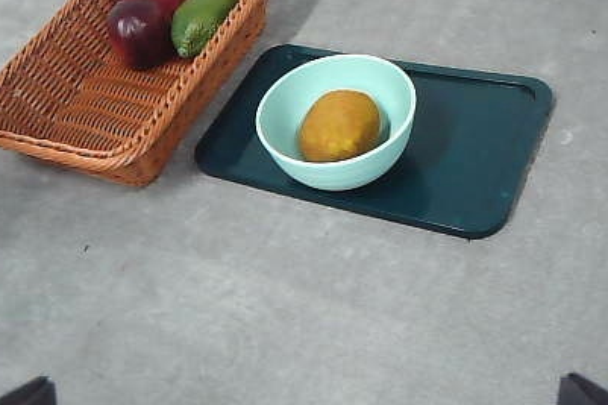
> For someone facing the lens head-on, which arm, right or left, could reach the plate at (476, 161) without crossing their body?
Left.
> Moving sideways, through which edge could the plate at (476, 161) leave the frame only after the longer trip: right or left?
Left.
